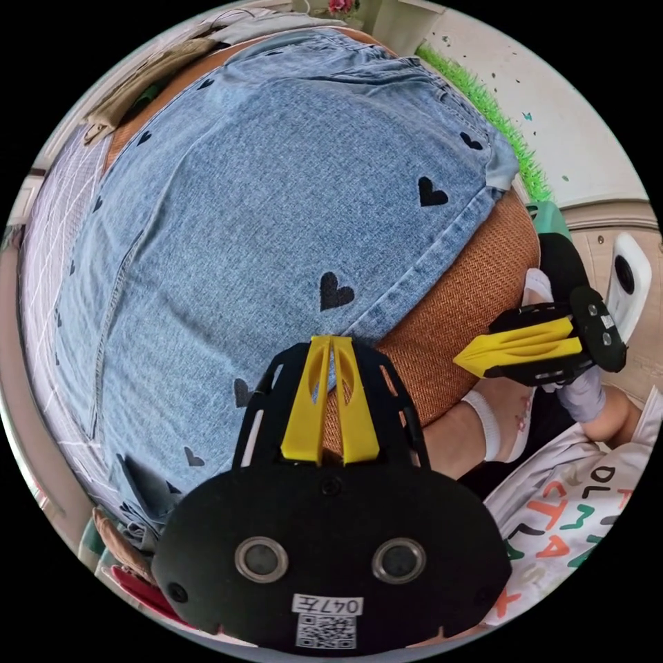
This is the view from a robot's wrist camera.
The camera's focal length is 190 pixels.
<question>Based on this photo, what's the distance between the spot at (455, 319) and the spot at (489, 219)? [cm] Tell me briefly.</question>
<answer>A straight line from the spot at (455, 319) to the spot at (489, 219) would be 27.7cm long.</answer>
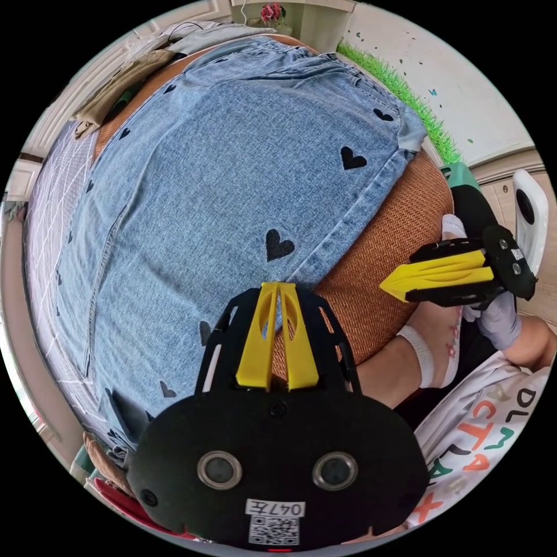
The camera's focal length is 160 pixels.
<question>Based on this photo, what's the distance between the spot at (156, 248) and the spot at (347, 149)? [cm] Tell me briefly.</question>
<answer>A straight line from the spot at (156, 248) to the spot at (347, 149) would be 56.1cm long.</answer>
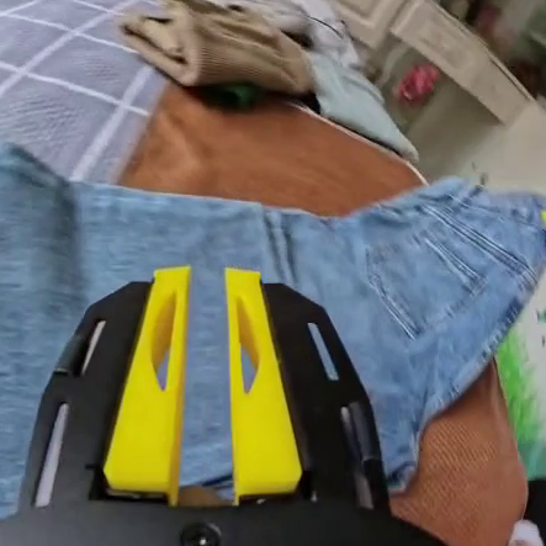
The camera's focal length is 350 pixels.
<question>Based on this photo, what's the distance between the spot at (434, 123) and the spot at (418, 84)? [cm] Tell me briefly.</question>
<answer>A straight line from the spot at (434, 123) to the spot at (418, 84) would be 148.0cm long.</answer>
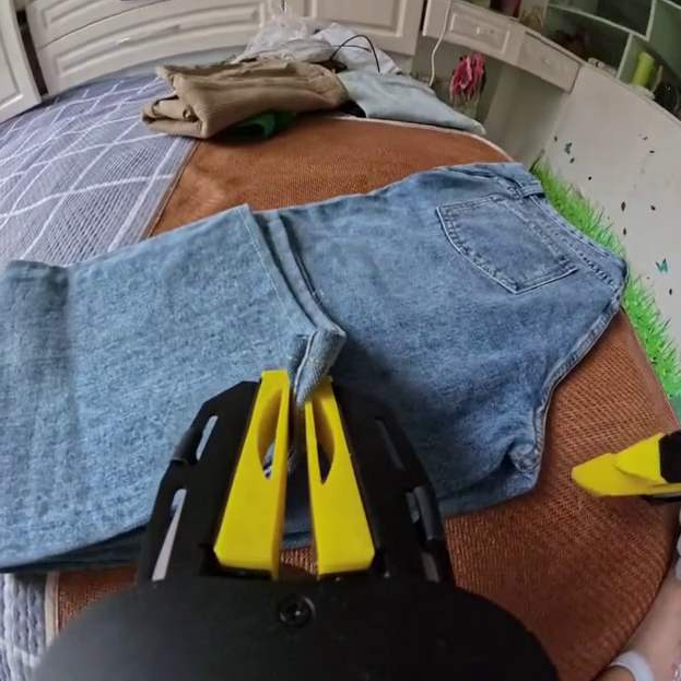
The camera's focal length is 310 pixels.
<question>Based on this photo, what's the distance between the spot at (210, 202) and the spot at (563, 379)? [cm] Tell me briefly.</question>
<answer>A straight line from the spot at (210, 202) to the spot at (563, 379) would be 87.8cm long.</answer>
